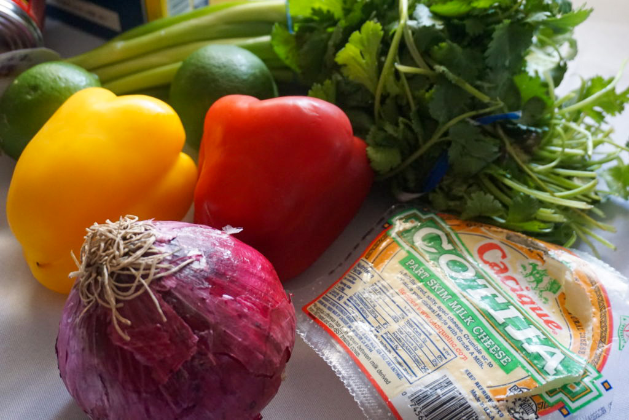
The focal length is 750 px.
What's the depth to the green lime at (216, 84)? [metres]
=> approx. 0.385 m
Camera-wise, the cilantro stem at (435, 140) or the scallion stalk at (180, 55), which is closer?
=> the cilantro stem
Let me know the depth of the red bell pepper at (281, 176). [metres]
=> approx. 0.334 m
